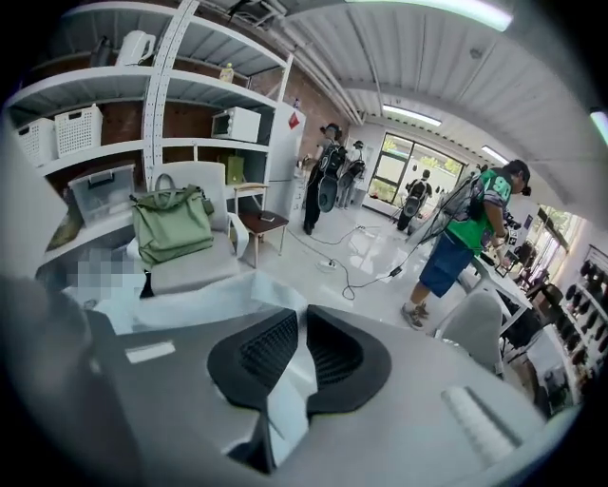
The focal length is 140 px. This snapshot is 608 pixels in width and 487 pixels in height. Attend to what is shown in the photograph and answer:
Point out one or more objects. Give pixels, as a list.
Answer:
- table (457, 380)

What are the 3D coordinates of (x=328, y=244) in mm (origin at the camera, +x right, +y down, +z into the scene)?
(349, 76, 1973)

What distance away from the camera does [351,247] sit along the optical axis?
2039 mm

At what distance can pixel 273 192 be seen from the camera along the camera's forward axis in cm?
166.3

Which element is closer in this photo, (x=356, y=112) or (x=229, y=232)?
(x=229, y=232)

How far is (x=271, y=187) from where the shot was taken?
159.3 cm

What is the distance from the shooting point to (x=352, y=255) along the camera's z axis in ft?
6.15

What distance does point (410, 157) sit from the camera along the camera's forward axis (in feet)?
11.68

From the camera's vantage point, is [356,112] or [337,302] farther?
[356,112]

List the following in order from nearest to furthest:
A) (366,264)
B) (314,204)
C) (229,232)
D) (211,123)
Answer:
1. (229,232)
2. (211,123)
3. (366,264)
4. (314,204)

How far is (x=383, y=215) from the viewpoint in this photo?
435.9 cm

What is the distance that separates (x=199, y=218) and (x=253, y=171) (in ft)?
3.16

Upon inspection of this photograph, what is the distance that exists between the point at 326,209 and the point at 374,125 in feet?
13.43

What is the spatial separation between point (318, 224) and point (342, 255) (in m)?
0.85

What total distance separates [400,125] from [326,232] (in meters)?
4.26

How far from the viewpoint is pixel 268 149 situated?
48.12 inches

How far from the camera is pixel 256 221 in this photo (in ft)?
4.02

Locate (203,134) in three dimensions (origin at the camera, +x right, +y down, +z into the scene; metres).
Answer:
(-1.041, -1.099, 1.123)
